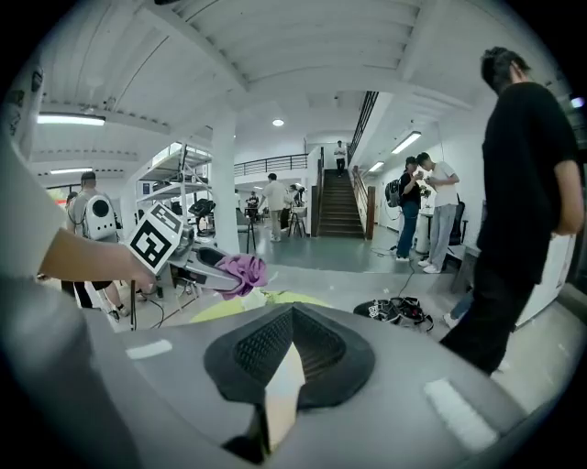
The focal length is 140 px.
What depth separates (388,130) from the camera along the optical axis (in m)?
2.13

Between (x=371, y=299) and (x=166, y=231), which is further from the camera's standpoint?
(x=371, y=299)

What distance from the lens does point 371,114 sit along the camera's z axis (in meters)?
2.03

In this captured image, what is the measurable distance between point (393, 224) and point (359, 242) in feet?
7.24

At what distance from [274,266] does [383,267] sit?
5.024 ft

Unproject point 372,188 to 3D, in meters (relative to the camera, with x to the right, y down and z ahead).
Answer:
(1.818, -1.080, 2.892)

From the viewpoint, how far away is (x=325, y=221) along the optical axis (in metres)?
3.77

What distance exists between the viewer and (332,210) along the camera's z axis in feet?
13.22

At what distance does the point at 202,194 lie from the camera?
254.11 inches

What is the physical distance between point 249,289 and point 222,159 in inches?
79.20

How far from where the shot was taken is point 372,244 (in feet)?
9.02

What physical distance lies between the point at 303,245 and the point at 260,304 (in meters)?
2.44

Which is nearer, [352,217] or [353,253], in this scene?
[353,253]

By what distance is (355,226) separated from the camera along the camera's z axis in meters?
3.50

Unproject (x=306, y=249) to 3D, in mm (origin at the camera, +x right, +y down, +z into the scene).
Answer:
(226, 278, 2542)

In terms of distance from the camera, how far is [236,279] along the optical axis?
224 mm

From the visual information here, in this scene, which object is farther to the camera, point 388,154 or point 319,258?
point 388,154

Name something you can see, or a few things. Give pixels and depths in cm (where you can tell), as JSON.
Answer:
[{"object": "cloth", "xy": [241, 270], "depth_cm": 23.5}, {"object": "board", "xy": [282, 399]}]
